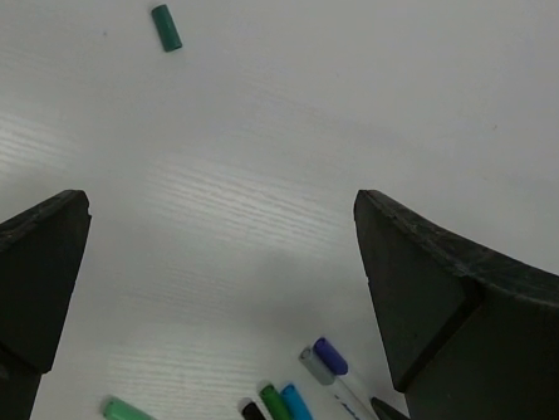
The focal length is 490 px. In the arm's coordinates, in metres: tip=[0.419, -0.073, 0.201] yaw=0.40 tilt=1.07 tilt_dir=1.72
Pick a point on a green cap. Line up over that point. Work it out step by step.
Green cap: at (117, 411)
Where the gripper would land: (114, 205)
Gap right in the image ≈ 0.005 m
Gap up in the image ≈ -0.128 m
Image right, in the arm's axes = (cos(yaw), sin(yaw)) = (cos(0.40), sin(0.40)) = (0.921, 0.389)
Image up, in the arm's axes = (-sin(yaw), cos(yaw)) = (-0.389, 0.921)
Move = gap right × image right + gap up × image up = 0.005 × (0.921, 0.389) + (-0.128) × (-0.389, 0.921) = (0.054, -0.116) m
Goal = tip + move = (0.419, -0.073) + (0.054, -0.116) = (0.473, -0.189) m
Distance to move = √(0.054² + (-0.116)²) = 0.128 m
Lined up already (within 0.02 m)? 0.128 ≥ 0.02, so no
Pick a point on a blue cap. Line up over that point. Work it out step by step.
Blue cap: at (327, 352)
Where the gripper would land: (114, 205)
Gap right in the image ≈ 0.160 m
Gap up in the image ≈ -0.110 m
Image right, in the arm's axes = (cos(yaw), sin(yaw)) = (cos(0.40), sin(0.40)) = (0.921, 0.389)
Image up, in the arm's axes = (-sin(yaw), cos(yaw)) = (-0.389, 0.921)
Move = gap right × image right + gap up × image up = 0.160 × (0.921, 0.389) + (-0.110) × (-0.389, 0.921) = (0.190, -0.039) m
Goal = tip + move = (0.419, -0.073) + (0.190, -0.039) = (0.609, -0.112) m
Distance to move = √(0.190² + (-0.039)²) = 0.194 m
Lined up already (within 0.02 m)? 0.194 ≥ 0.02, so no
